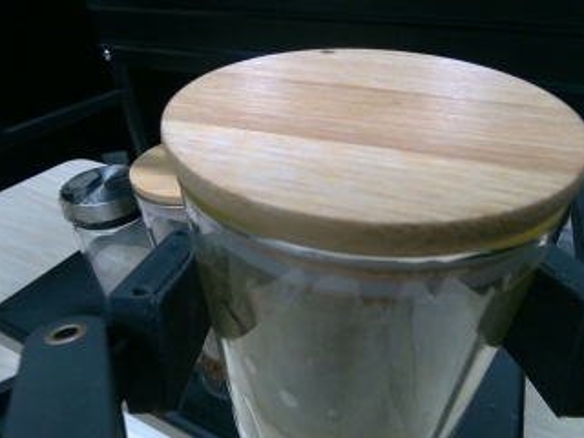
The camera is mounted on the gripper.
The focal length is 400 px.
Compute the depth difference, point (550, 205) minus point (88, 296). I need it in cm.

-29.6cm

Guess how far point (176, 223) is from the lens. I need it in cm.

17.8cm

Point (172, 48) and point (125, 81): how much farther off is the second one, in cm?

5.4cm

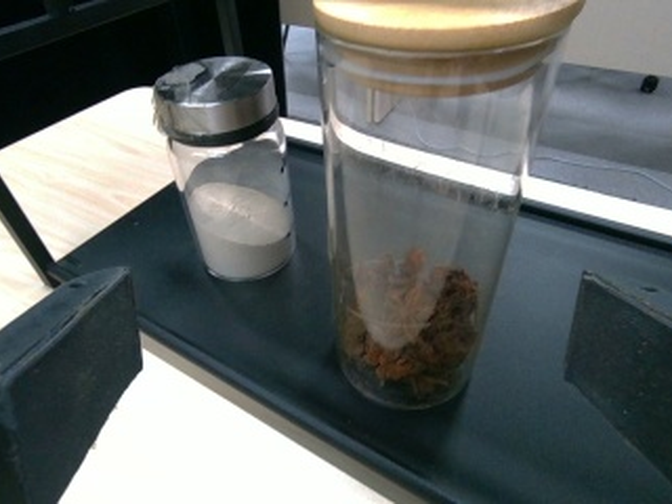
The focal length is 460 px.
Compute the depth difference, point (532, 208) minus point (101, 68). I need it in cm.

-75.2cm

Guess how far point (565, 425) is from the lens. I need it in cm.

19.5cm

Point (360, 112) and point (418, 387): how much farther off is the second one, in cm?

7.5cm

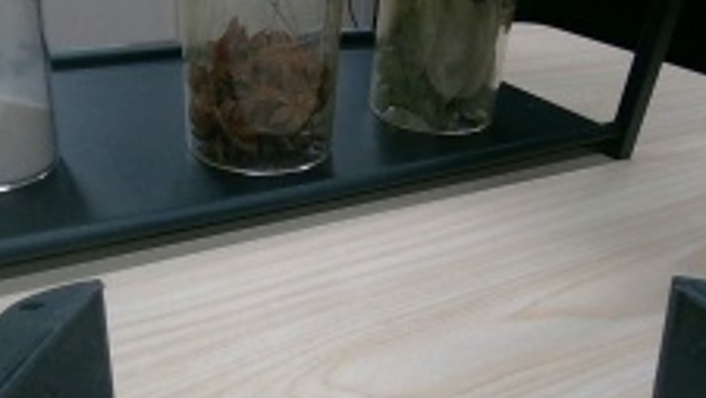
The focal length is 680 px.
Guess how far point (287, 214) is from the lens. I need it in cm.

27.3cm

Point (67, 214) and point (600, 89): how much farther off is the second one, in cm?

23.0cm

